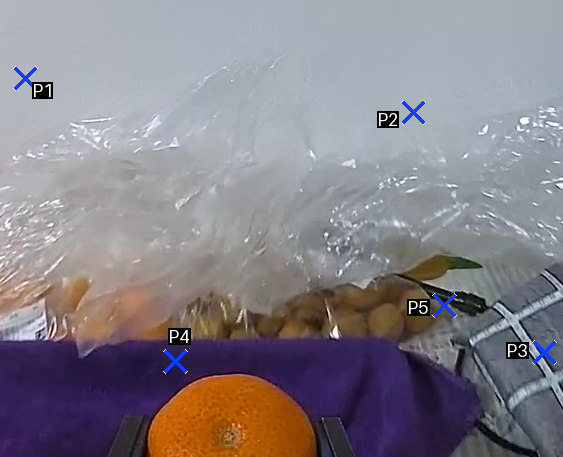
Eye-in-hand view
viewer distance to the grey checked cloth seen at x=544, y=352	9 inches
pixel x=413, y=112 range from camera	13 inches
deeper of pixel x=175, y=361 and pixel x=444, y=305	pixel x=444, y=305
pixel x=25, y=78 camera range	13 inches
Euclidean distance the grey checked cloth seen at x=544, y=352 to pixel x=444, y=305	4 inches
